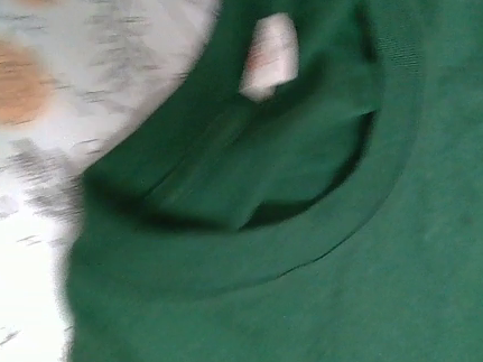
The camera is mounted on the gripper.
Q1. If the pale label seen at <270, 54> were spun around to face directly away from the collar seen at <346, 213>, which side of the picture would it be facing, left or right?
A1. left

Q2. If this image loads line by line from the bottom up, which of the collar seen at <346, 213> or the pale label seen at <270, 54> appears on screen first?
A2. the collar

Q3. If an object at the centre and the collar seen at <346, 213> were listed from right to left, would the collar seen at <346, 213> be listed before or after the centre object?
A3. before

